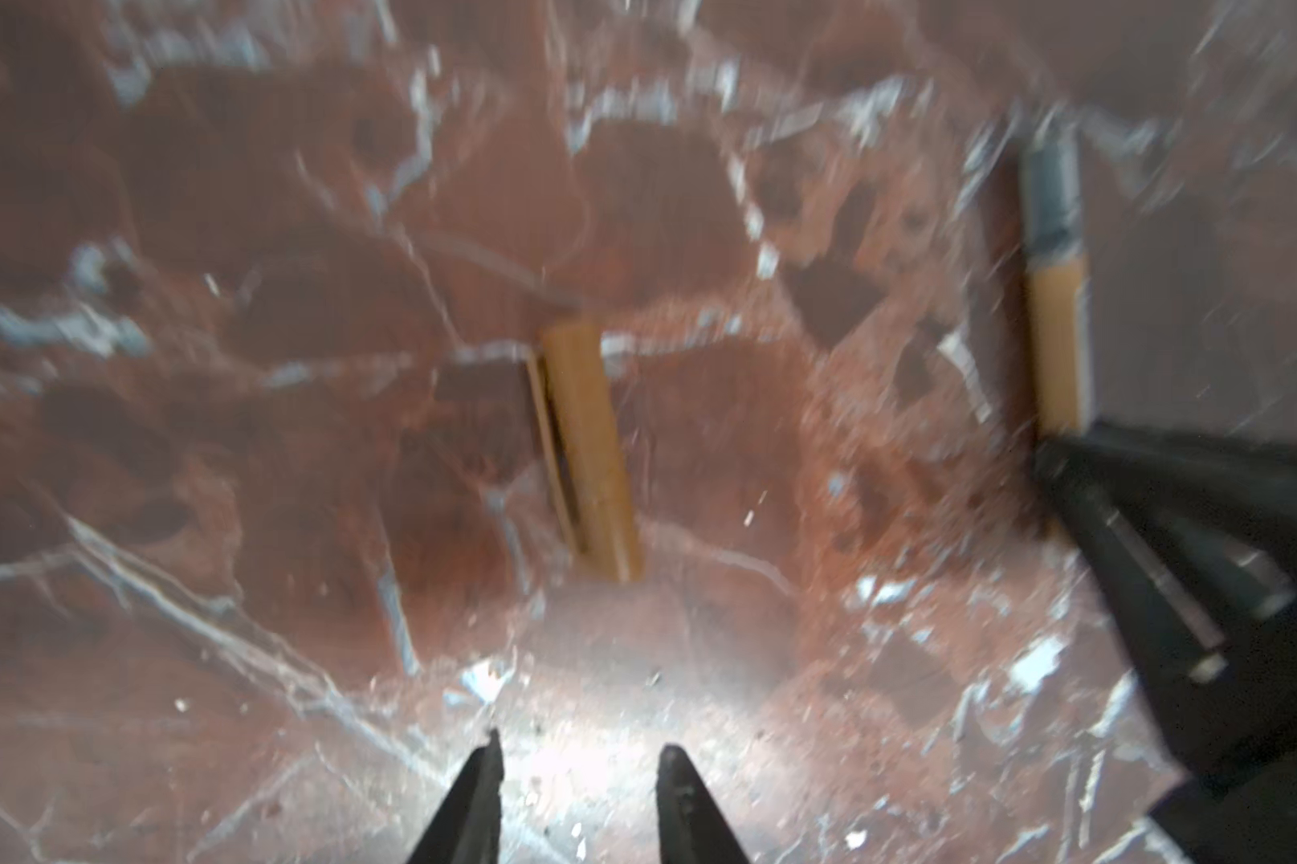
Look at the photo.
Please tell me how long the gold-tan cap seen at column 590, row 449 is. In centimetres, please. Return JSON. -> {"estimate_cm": 5.8}
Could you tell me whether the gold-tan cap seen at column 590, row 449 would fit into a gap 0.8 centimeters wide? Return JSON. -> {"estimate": false}
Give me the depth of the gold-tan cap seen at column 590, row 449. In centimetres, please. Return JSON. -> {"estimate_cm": 12.3}
